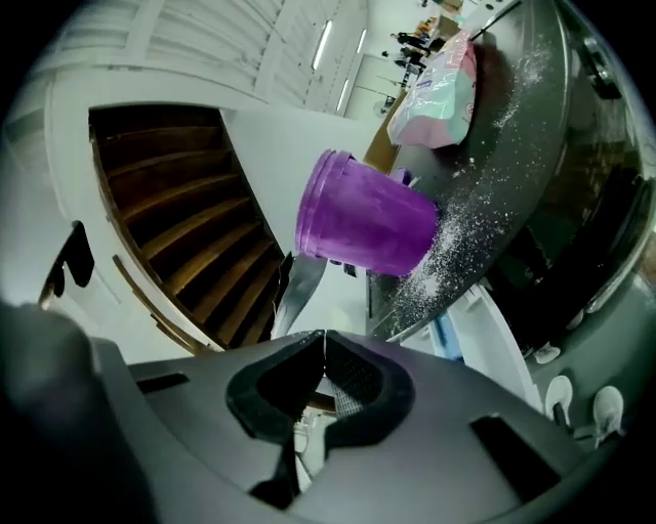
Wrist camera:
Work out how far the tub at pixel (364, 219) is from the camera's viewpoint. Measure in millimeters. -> ~169 mm
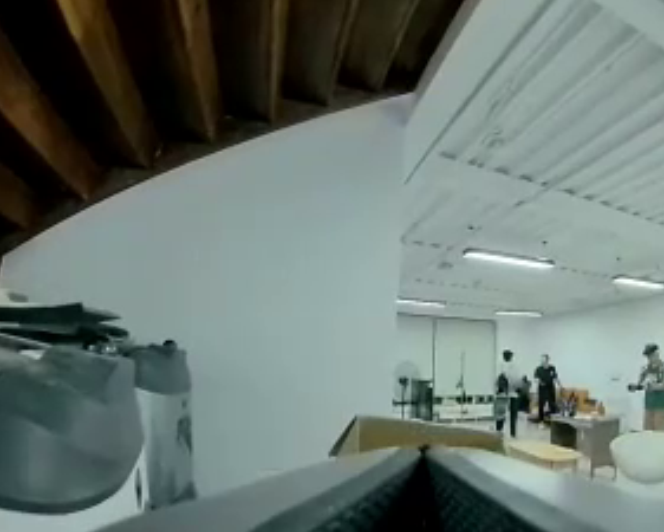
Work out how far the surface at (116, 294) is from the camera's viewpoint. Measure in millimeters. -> ~1369 mm
